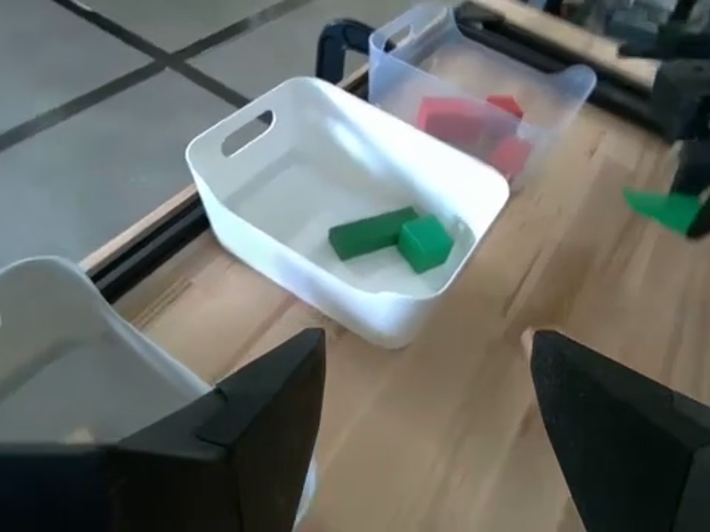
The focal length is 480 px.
What's the distance to the white bin at (360, 207) from the camera position, in metres?
=> About 0.410 m from the camera.
What's the distance to the point at (519, 500) from the camera position, in metres?
=> About 0.283 m from the camera.
What's the distance to the point at (607, 55) from the camera position, in metres?
=> About 0.631 m from the camera.
